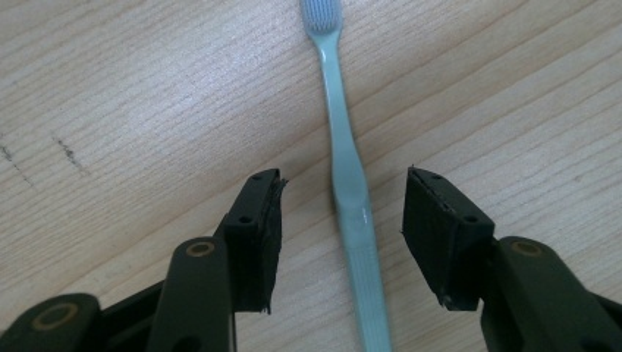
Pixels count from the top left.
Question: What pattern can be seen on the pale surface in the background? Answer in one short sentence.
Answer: It has a wood grain pattern of thin diagonal lines.

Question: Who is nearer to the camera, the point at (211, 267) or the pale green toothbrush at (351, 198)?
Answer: The point at (211, 267)

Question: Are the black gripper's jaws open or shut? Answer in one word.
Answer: Open

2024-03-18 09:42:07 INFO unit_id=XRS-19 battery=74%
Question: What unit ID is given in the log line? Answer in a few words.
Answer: XRS-19

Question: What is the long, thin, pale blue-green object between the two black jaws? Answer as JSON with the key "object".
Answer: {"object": "toothbrush"}

